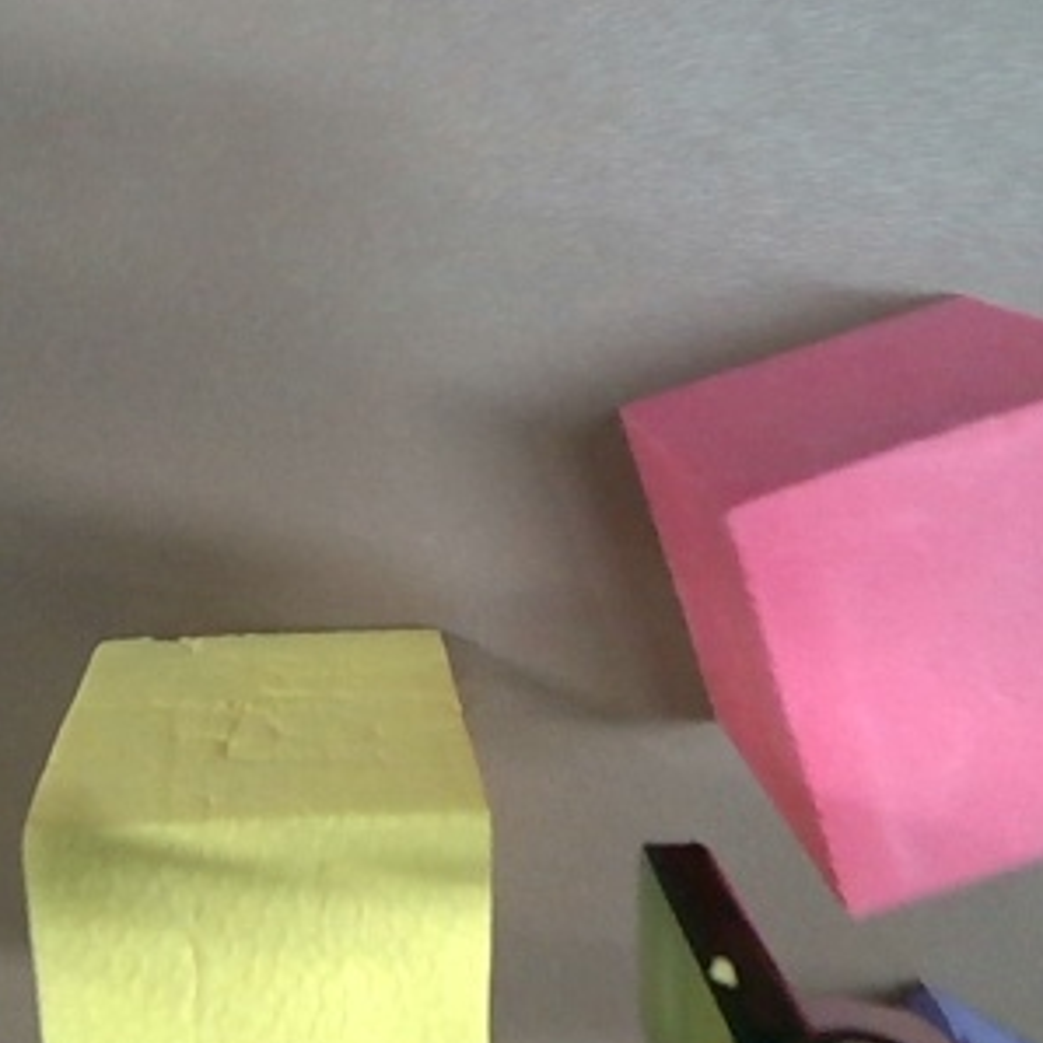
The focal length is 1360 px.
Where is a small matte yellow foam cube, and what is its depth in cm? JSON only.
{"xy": [260, 813], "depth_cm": 17.4}
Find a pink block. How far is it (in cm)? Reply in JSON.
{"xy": [943, 523], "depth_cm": 17.0}
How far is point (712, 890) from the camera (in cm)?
14.0
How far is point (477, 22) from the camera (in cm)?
20.7
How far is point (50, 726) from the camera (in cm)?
22.8
